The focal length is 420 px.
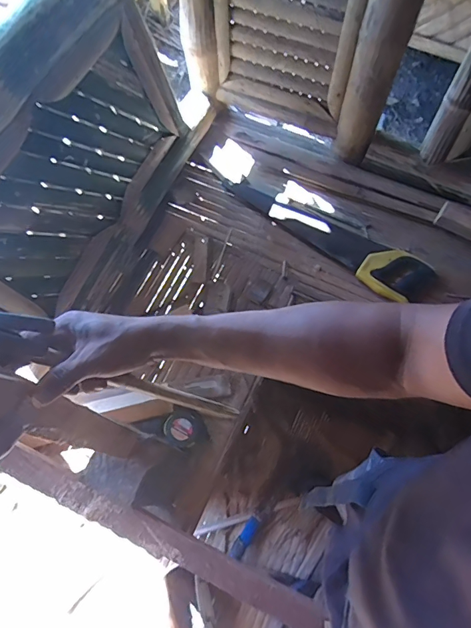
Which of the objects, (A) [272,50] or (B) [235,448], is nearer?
(A) [272,50]

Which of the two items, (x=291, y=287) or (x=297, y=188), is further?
(x=297, y=188)

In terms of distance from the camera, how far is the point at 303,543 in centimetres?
126.8

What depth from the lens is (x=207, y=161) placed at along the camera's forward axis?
1246mm

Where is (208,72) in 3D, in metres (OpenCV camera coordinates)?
(-0.076, -0.678, 1.169)

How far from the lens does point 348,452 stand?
1.334 meters

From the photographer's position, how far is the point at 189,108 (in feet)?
4.223

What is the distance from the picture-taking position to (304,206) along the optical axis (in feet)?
3.859

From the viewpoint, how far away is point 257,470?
4.384 ft

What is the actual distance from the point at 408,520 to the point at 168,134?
41.98 inches

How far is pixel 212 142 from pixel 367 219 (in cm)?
51.8

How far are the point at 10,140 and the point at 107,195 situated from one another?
280mm

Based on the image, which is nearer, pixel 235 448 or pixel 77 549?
pixel 235 448

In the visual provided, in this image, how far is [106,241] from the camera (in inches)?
40.17

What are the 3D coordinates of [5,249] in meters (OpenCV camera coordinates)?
(-0.433, -0.121, 0.785)

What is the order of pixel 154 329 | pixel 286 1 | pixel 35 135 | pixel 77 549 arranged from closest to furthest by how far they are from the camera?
pixel 154 329, pixel 35 135, pixel 286 1, pixel 77 549

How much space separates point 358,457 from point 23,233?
1.139m

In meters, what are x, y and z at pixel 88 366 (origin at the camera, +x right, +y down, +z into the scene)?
(-0.131, 0.047, 0.373)

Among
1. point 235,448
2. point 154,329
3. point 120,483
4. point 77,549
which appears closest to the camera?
point 154,329

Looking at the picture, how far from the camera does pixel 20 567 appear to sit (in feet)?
5.036

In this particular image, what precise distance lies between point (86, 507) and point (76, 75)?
802 mm

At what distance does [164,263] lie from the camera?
110.5cm

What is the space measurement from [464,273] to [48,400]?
1.084 meters
